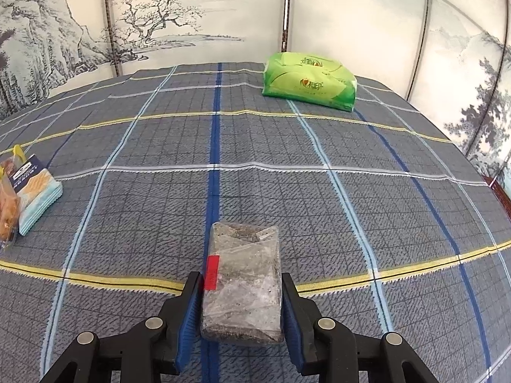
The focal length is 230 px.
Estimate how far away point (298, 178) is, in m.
0.188
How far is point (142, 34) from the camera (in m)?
0.462
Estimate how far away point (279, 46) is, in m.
0.511
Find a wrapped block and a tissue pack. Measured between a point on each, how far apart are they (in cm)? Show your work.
Wrapped block: at (242, 284), depth: about 10.3 cm
Tissue pack: at (309, 75), depth: about 26.7 cm
Gap in the image plane: about 24.5 cm
Depth gap = 26.7 - 10.3 = 16.4 cm
Total distance = sqrt(gap in the image plane^2 + depth gap^2) = sqrt(24.5^2 + 16.4^2) = 29.5 cm
